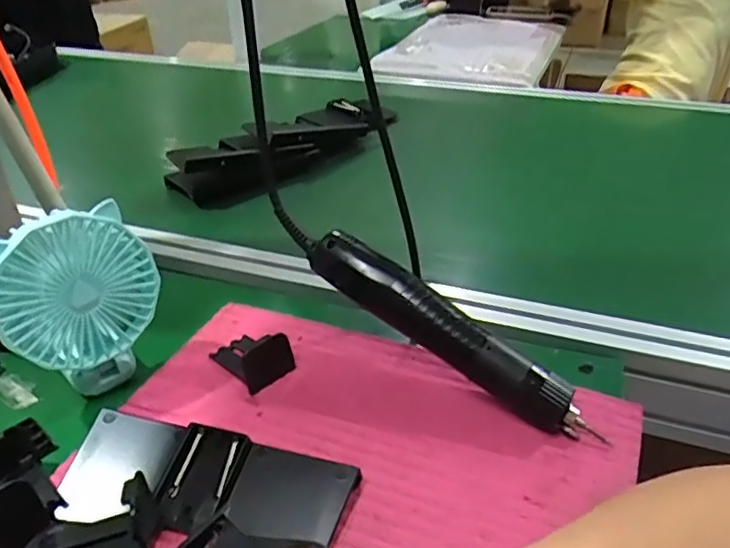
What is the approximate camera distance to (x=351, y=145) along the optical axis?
728mm

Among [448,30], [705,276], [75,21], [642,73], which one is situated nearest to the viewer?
[705,276]

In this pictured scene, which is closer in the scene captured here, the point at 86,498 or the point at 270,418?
the point at 86,498

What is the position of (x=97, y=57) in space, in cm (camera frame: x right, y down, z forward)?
(-53.1, -43.0, 119.1)

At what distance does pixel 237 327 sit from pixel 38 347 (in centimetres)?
14.3

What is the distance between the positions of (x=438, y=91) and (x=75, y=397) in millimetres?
743

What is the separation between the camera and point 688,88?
1.22 m

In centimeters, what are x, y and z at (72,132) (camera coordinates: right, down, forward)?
(-64.0, -31.0, 131.4)

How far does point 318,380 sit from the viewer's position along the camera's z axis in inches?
16.42

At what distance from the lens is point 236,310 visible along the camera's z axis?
48.7cm

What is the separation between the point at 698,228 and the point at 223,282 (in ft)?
2.50

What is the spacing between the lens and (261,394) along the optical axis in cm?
40.6

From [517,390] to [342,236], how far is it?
0.16 metres

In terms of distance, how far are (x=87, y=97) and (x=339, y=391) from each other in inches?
43.84

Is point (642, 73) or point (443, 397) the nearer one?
point (443, 397)

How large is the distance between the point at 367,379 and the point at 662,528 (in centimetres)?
19.7

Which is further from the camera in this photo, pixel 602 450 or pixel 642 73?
pixel 642 73

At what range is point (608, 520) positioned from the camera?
0.29 meters

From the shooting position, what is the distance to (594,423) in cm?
38.9

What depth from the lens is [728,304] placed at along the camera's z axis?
1.07 metres

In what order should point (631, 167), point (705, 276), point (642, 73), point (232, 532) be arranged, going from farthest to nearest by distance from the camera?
point (642, 73) > point (705, 276) > point (631, 167) > point (232, 532)

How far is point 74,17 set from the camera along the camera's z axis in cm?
166.8

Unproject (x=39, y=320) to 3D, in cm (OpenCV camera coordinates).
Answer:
(-20.0, 2.9, 36.8)
